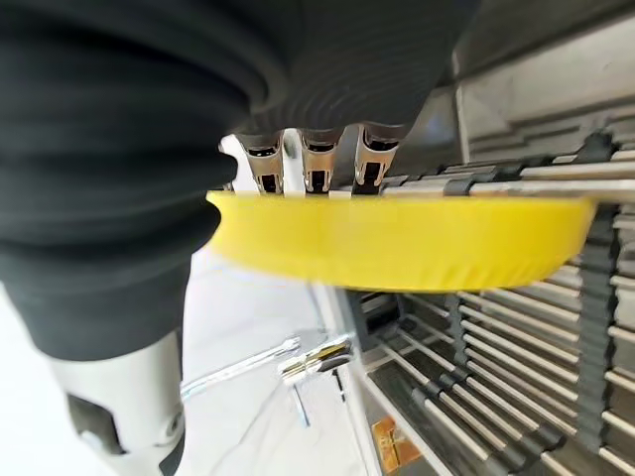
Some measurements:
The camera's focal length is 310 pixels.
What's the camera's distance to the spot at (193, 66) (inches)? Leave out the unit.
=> 1.9
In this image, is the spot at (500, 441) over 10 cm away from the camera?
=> yes
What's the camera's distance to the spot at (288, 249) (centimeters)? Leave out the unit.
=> 12.5
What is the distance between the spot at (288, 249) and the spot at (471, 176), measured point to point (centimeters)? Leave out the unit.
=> 14.3
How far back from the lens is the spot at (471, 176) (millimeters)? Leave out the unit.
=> 199
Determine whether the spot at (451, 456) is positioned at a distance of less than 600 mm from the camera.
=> yes
